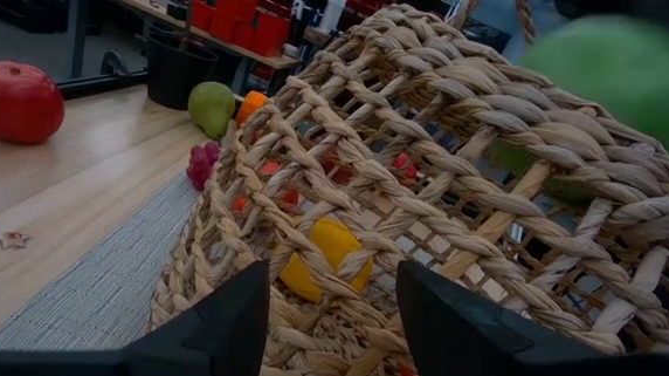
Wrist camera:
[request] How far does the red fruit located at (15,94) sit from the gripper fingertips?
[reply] 41.8 cm.
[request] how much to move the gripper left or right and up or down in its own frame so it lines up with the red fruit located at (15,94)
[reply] 29.8 cm to the left, 3.8 cm up.
